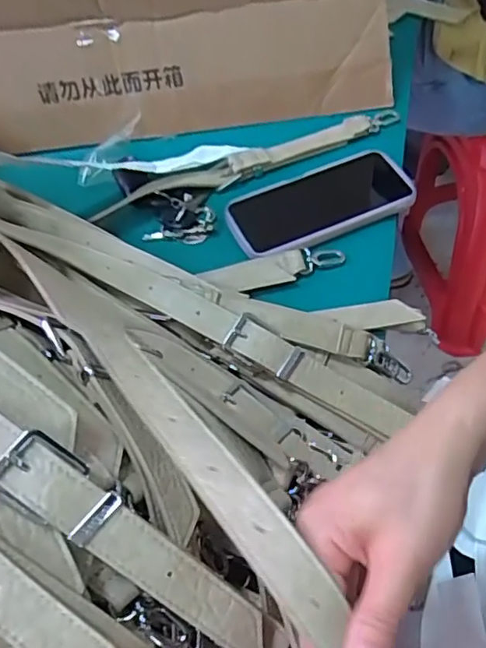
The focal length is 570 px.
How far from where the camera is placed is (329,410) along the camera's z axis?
40.4 centimetres

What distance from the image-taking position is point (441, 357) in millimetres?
1267

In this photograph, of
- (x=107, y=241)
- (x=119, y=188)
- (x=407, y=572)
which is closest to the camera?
(x=407, y=572)

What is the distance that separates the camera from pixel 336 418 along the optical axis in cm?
40.4

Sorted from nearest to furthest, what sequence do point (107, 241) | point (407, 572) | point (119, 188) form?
point (407, 572) < point (107, 241) < point (119, 188)

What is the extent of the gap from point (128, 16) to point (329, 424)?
48.8 centimetres

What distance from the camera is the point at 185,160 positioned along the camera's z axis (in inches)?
24.17

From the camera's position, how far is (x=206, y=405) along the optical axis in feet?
1.13

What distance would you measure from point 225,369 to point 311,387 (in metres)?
0.07

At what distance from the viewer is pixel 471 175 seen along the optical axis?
1085mm

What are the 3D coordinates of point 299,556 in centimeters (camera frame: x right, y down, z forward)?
(2.5, 10.0, 23.1)

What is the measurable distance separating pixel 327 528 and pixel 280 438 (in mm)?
143

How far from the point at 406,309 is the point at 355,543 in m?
0.27

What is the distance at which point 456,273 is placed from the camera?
4.044 ft

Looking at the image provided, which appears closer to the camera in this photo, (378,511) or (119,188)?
(378,511)

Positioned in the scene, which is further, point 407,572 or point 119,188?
point 119,188

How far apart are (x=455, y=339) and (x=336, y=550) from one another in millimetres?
1124

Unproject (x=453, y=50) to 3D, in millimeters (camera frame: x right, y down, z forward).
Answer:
(331, -405, 907)

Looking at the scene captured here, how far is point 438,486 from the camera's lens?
224mm

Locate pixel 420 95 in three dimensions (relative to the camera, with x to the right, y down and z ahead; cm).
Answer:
(30.4, -36.5, 98.0)

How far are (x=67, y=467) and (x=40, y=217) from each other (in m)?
0.31

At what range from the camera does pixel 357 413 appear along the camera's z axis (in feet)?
1.31
